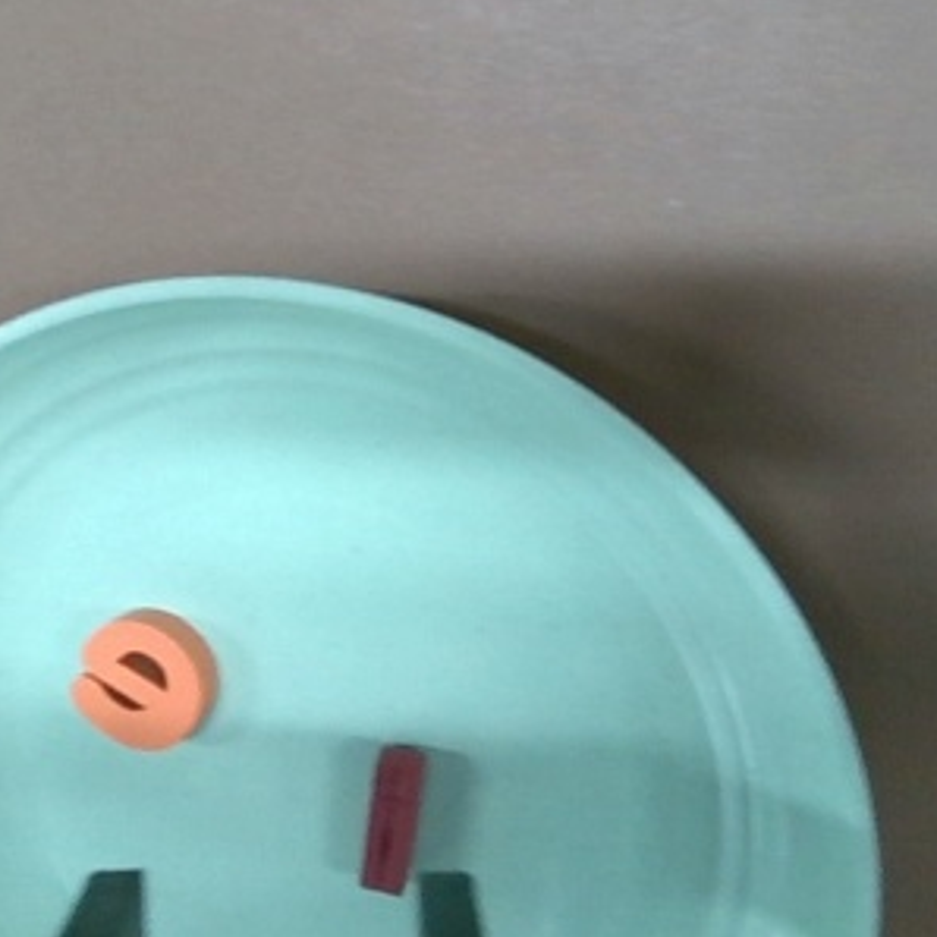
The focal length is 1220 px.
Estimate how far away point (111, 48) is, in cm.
20.5
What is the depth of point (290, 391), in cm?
20.0
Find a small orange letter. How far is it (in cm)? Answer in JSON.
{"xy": [143, 687], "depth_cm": 22.1}
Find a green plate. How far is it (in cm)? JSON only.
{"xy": [422, 545], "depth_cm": 20.6}
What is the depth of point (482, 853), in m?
0.219
